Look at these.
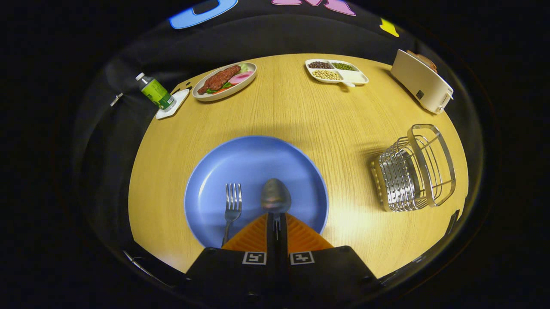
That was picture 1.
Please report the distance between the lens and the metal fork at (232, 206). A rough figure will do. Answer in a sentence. From the viewpoint of this photo, the metal fork at (232, 206) is 19 cm away.
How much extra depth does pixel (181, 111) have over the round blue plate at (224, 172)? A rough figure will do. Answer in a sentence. With the round blue plate at (224, 172) set to zero depth, pixel (181, 111) sits at 12 cm.
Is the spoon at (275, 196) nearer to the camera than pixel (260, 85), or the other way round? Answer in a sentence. The nearer to the camera, of pixel (260, 85) and the spoon at (275, 196), is the spoon at (275, 196).
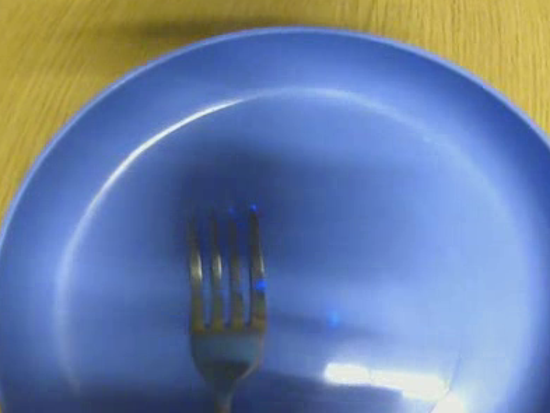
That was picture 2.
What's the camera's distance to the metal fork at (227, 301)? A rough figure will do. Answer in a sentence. From the lens, the metal fork at (227, 301) is about 15 cm away.
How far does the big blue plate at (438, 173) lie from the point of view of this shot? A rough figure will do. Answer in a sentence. The big blue plate at (438, 173) lies at roughly 16 cm from the camera.
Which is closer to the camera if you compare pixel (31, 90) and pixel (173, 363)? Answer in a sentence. Of pixel (31, 90) and pixel (173, 363), the shallower in depth is pixel (173, 363).
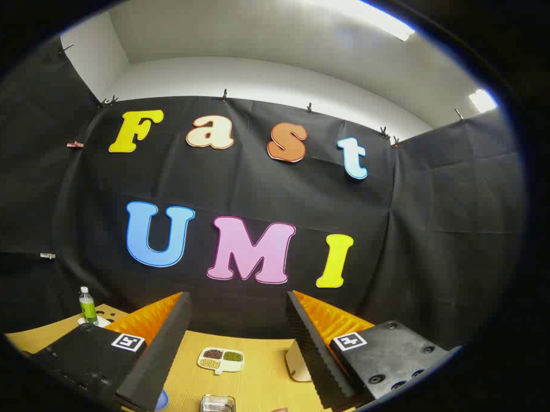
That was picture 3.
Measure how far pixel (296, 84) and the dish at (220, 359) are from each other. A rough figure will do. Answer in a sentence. A straight line from pixel (296, 84) to the dish at (220, 359) would be 191 cm long.
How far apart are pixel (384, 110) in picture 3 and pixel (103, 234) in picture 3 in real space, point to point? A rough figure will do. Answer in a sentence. The 3D distance between pixel (384, 110) in picture 3 and pixel (103, 234) in picture 3 comes to 232 cm.
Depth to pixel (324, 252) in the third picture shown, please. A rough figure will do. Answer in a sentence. Looking through the camera, pixel (324, 252) in the third picture shown is about 79 cm away.
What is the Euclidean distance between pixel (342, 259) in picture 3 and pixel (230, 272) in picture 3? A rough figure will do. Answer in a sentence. The Euclidean distance from pixel (342, 259) in picture 3 to pixel (230, 272) in picture 3 measures 48 cm.
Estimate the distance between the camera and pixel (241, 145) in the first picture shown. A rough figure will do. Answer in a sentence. The z-distance from the camera to pixel (241, 145) in the first picture shown is 21 cm.
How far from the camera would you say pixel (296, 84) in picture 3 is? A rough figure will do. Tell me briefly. Pixel (296, 84) in picture 3 is at a depth of 125 cm.
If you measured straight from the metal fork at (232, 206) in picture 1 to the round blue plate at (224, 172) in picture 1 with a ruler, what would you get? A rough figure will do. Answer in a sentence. The distance from the metal fork at (232, 206) in picture 1 to the round blue plate at (224, 172) in picture 1 is 6 cm.
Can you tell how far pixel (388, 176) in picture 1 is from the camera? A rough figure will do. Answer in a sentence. Seen from the camera, pixel (388, 176) in picture 1 lies at a depth of 14 cm.
